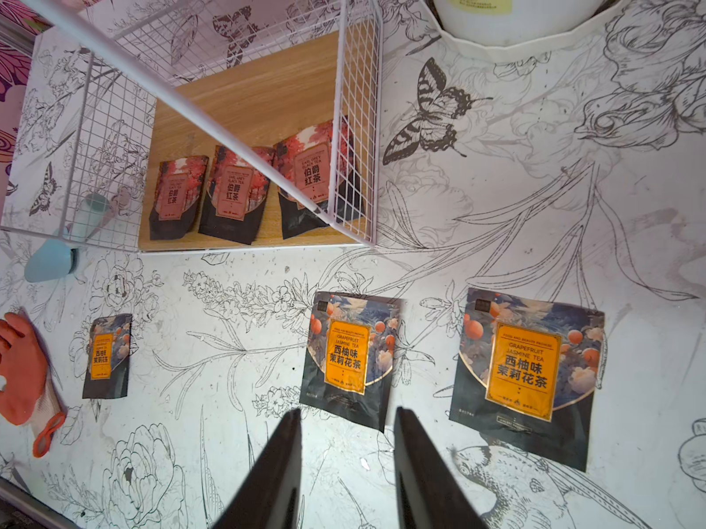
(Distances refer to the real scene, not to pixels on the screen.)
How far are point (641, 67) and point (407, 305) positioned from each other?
215mm

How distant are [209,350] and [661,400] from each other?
352 mm

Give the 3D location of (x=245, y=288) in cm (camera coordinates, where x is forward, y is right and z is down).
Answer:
(30.0, -11.0, 2.2)

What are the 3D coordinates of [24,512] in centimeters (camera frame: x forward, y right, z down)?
(38.6, -43.3, 30.4)

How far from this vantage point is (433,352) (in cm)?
22.7

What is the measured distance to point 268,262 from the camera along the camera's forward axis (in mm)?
294

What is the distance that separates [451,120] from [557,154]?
3.15 inches

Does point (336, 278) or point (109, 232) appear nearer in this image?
point (336, 278)

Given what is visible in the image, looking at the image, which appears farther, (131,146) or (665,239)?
(131,146)

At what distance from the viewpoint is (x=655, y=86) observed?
0.194 m

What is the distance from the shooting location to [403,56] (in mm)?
263

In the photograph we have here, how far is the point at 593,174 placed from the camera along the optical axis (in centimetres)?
20.2

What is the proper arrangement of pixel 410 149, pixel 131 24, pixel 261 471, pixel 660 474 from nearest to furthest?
pixel 261 471
pixel 660 474
pixel 410 149
pixel 131 24

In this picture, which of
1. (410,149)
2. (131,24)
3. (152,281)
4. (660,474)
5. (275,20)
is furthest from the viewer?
(131,24)

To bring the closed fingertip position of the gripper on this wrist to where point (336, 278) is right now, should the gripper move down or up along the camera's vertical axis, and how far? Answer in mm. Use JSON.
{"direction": "up", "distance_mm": 38}

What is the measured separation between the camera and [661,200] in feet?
0.613

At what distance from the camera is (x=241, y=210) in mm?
293

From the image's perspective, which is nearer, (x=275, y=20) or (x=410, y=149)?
(x=410, y=149)

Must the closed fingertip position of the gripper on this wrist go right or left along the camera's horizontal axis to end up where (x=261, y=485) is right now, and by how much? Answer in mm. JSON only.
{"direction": "left", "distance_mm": 19}

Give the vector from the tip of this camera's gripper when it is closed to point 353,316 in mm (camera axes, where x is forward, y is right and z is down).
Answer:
(153, 1, -9)

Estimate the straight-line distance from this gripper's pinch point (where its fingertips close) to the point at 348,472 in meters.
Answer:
0.179

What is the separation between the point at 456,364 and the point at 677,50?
237 mm

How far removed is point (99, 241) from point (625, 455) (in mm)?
573

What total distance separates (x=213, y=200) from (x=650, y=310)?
35.8 cm

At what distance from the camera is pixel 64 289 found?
0.421 metres

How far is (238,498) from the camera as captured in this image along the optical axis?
0.064 metres

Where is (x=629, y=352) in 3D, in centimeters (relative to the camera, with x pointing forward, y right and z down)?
(18.5, 16.7, 4.9)
